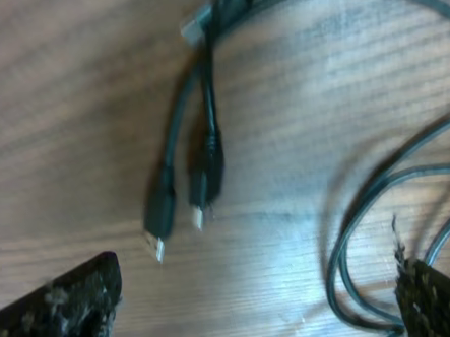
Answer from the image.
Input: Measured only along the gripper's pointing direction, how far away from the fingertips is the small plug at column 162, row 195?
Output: 6.2 cm along the approach axis.
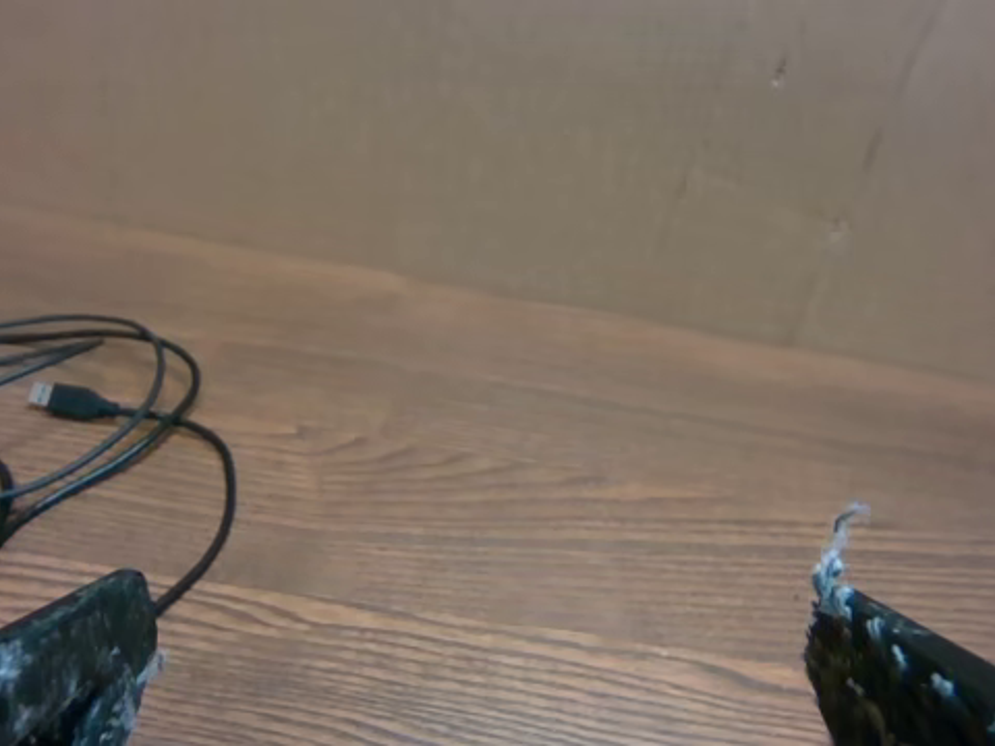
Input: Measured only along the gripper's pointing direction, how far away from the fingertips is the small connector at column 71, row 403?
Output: 24.9 cm along the approach axis.
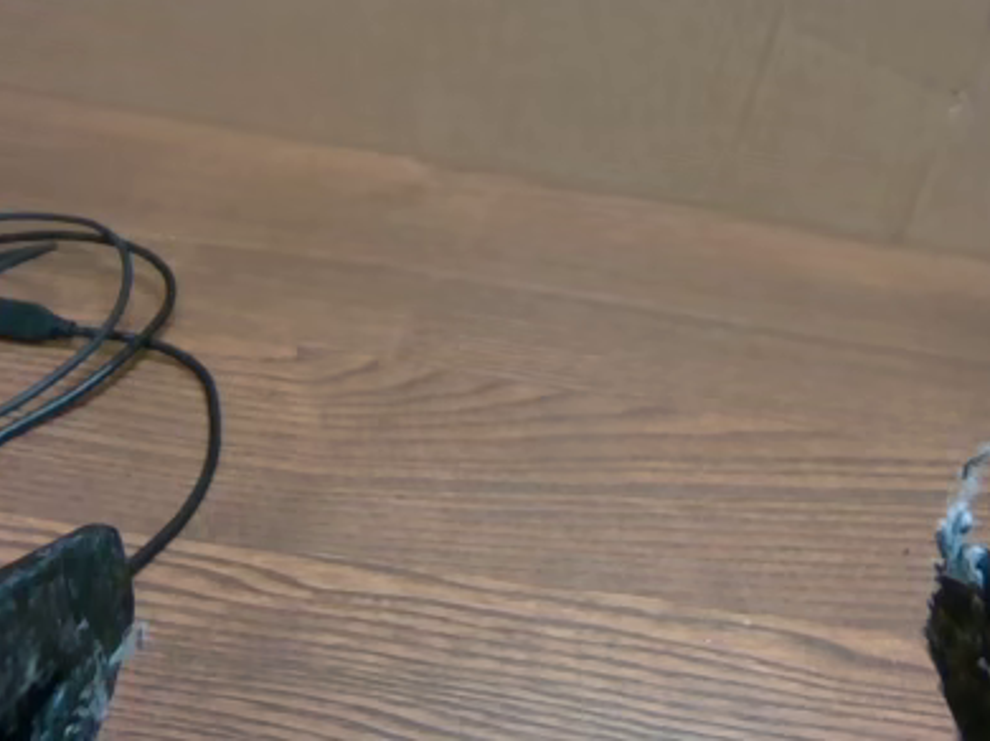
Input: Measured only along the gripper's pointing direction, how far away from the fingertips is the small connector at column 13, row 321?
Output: 24.7 cm along the approach axis.
